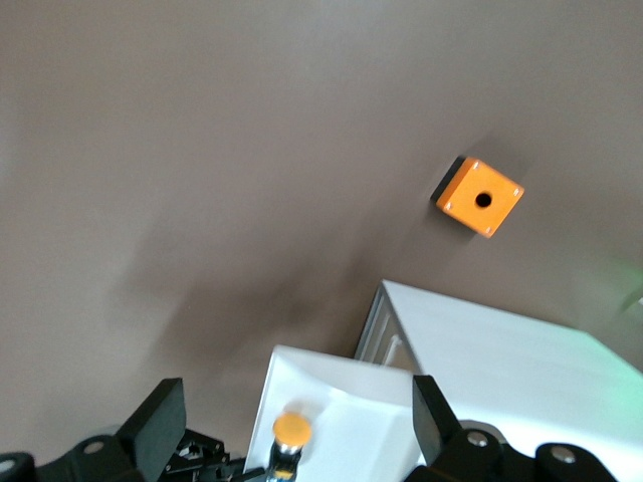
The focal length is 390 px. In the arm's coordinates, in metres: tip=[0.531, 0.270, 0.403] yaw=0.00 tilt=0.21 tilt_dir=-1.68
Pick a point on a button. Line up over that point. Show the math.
Button: at (292, 431)
Spot straight below the gripper: (319, 192)
Offset right in the picture ≈ -0.022 m
Offset up in the picture ≈ -0.181 m
Picture right, in the arm's axes = (cos(yaw), sin(yaw)) = (cos(0.00), sin(0.00)) = (1.000, 0.000)
Picture up, in the arm's axes = (-sin(yaw), cos(yaw)) = (0.000, 1.000)
Move = offset right × picture right + offset up × picture up = -0.022 × (1.000, 0.000) + (-0.181) × (0.000, 1.000) = (-0.022, -0.181) m
Goal = tip + move = (0.531, 0.270) + (-0.022, -0.181) = (0.509, 0.089) m
Length of the move = √((-0.022)² + (-0.181)²) = 0.182 m
Lined up to begin with (within 0.02 m)? 0.182 ≥ 0.02, so no
